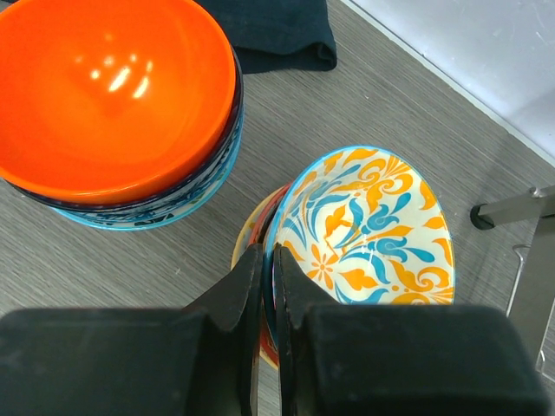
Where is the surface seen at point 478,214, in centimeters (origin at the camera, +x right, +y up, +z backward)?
(18.0, -0.2, -29.7)

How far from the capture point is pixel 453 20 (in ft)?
1.002

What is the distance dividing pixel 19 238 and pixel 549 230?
0.368 meters

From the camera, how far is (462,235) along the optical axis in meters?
0.296

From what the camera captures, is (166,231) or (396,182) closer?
(396,182)

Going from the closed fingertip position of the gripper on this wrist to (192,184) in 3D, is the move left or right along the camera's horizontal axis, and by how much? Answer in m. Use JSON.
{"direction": "left", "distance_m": 0.033}

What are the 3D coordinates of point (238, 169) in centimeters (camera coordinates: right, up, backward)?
(-2.6, 3.3, -26.6)

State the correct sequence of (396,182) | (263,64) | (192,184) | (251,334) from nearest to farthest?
(251,334) → (192,184) → (396,182) → (263,64)

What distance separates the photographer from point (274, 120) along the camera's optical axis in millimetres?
282

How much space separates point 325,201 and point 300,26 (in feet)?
0.529

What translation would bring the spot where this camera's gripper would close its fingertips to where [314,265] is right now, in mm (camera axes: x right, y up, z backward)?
(25, -12, -41)

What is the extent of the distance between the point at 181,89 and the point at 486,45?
11.66 inches

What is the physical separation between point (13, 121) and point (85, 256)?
0.113 metres

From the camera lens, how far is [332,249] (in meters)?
0.196

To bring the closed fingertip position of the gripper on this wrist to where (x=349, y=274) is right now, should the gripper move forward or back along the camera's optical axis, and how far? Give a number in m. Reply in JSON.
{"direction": "forward", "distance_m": 0.048}

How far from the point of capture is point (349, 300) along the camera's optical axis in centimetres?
19.4

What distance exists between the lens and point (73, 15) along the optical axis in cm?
15.6

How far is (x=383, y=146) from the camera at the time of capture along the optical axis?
0.299 m

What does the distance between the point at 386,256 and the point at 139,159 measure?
0.143 m

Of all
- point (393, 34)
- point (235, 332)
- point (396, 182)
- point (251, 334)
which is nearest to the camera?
point (235, 332)

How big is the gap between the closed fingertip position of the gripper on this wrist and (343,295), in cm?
6.9

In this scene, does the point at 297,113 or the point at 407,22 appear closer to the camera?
the point at 297,113

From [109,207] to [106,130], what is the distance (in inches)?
1.77

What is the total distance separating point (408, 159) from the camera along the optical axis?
0.301 meters

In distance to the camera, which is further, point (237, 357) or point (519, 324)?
point (519, 324)

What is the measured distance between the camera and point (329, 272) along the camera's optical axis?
19.5cm

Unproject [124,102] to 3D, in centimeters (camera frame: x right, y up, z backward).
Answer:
(-7.2, 5.3, -16.4)
